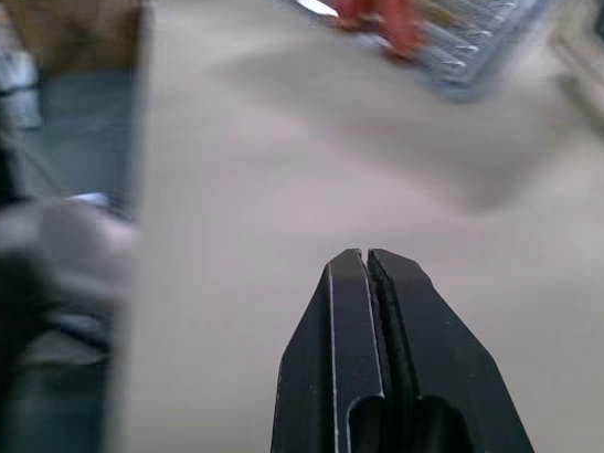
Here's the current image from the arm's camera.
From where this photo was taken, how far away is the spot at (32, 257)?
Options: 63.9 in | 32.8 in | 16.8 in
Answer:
16.8 in
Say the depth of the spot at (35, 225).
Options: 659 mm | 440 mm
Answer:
440 mm
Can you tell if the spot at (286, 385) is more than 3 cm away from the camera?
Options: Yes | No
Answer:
Yes
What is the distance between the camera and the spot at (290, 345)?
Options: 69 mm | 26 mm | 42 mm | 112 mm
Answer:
69 mm
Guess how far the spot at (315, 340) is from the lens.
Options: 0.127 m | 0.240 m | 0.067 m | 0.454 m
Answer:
0.067 m
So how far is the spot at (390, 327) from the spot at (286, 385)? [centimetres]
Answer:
1.8 cm
